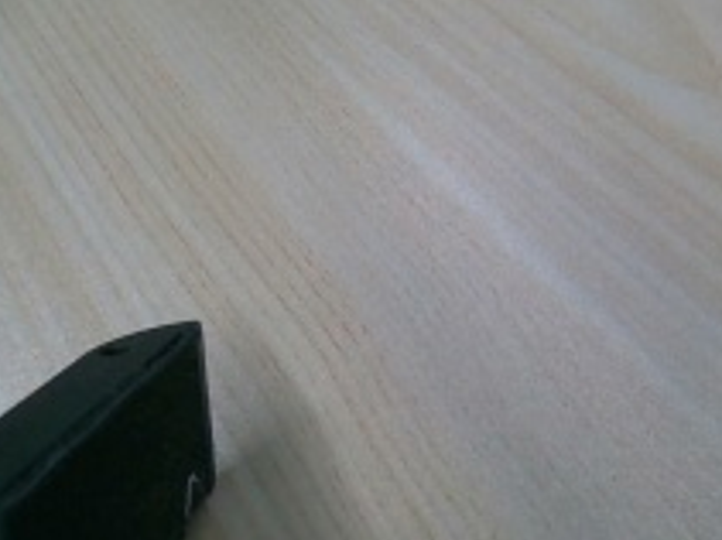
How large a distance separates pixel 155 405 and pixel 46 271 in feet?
0.192

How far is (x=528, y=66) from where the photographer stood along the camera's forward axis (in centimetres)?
13.0

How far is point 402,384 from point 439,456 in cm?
1.2

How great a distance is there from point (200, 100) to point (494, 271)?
0.061 m

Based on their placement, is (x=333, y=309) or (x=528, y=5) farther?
(x=528, y=5)

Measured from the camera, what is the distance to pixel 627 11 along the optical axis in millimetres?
134

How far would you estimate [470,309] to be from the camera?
10.9 centimetres

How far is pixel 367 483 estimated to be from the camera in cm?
9.8

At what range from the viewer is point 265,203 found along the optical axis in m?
0.123

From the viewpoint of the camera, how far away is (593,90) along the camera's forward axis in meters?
0.126

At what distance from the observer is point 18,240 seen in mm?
127

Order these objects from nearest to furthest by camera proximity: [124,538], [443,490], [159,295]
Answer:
[124,538] < [443,490] < [159,295]

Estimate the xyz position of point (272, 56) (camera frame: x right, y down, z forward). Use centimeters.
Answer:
(-1.5, -3.8, 13.9)

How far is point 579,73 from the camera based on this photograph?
128mm

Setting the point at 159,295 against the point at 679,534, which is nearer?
the point at 679,534

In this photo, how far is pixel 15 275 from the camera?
12.3 cm

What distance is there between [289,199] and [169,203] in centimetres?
1.9

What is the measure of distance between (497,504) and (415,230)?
1.73 inches

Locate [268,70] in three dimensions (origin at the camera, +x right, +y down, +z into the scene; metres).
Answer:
(-0.016, -0.035, 0.138)

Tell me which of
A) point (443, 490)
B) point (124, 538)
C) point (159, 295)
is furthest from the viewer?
point (159, 295)

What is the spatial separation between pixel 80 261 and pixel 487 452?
0.069 metres

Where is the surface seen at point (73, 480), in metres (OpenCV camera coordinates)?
(-0.022, 0.016, 0.061)

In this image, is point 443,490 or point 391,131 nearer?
point 443,490
